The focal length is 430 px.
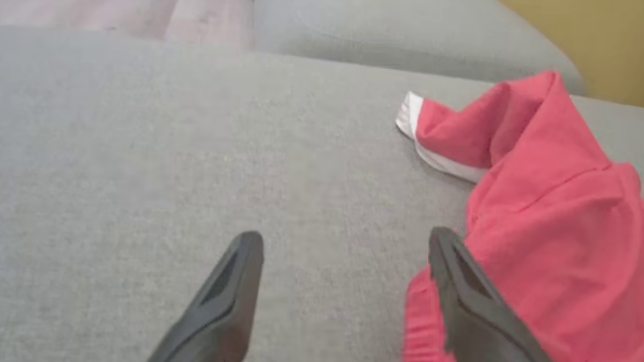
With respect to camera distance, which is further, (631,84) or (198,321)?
(631,84)

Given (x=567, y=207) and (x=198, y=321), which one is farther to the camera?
(x=567, y=207)

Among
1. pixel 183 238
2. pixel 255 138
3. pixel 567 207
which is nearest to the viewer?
pixel 567 207

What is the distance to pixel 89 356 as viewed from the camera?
17.3cm

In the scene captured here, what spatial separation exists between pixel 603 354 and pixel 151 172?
9.93 inches

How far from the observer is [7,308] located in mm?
182

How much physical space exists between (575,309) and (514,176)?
77 mm

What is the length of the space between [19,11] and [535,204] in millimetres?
1580

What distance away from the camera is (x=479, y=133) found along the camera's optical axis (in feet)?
0.94

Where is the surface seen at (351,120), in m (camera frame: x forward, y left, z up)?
(0.346, -0.024, 0.048)

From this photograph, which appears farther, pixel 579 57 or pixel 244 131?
pixel 579 57

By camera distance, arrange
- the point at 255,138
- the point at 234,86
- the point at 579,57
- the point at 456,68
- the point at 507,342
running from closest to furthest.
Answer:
the point at 507,342 → the point at 255,138 → the point at 234,86 → the point at 456,68 → the point at 579,57

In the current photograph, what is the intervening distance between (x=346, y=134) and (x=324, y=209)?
0.292ft

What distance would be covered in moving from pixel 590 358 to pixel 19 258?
10.26 inches

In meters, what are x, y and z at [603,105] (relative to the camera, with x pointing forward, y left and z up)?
(0.512, -0.345, 0.094)

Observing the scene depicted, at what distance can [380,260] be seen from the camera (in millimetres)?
235

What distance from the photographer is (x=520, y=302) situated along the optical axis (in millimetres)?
173

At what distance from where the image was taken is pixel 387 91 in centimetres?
40.8

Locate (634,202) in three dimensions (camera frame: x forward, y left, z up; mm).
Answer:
(230, -176, -12)

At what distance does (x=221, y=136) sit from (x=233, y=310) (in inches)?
9.02

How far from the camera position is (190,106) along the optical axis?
12.77 inches

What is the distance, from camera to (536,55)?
75.2cm

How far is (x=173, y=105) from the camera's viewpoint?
1.059 feet
